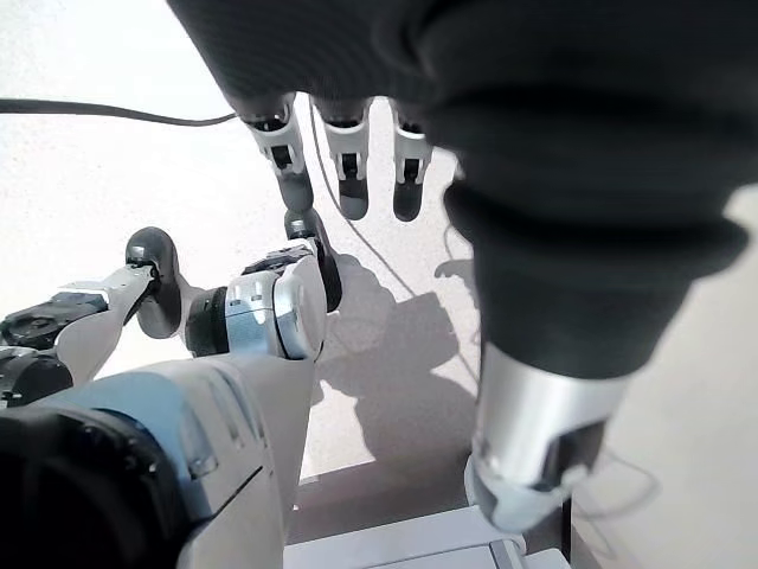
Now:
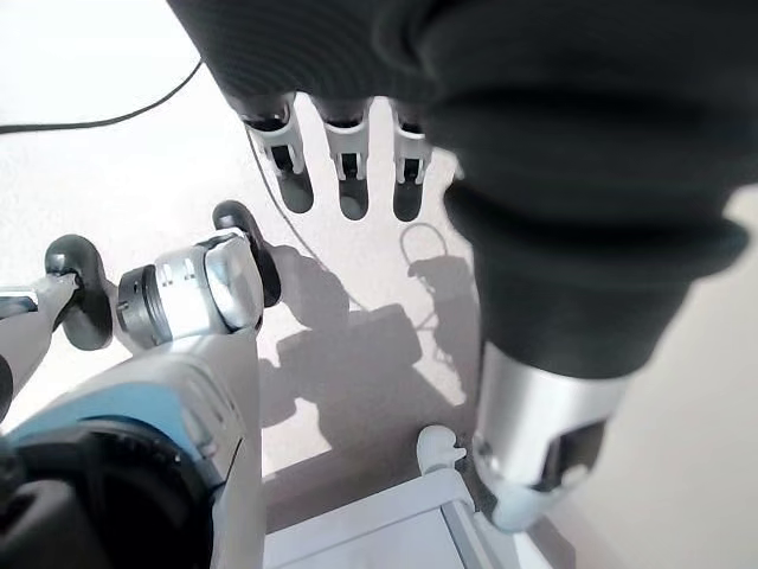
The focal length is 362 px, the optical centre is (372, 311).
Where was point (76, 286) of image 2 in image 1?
[151, 278]
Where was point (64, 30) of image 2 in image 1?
[161, 29]
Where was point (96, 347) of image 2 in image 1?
[165, 336]
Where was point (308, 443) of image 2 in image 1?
[352, 452]
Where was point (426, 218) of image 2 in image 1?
hidden
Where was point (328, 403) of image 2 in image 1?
[375, 414]
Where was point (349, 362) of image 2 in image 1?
[402, 374]
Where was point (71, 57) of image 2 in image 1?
[166, 56]
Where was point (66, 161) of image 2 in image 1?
[153, 157]
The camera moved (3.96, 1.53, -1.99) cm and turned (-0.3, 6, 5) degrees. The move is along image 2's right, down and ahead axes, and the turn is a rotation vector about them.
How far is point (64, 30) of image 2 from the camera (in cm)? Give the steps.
In image 1: (161, 29)
Lens distortion: too large to triangulate
Estimated depth ≈ 53.4 cm
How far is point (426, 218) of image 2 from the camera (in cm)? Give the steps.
In image 1: hidden, so can't triangulate
Estimated depth ≈ 70.1 cm
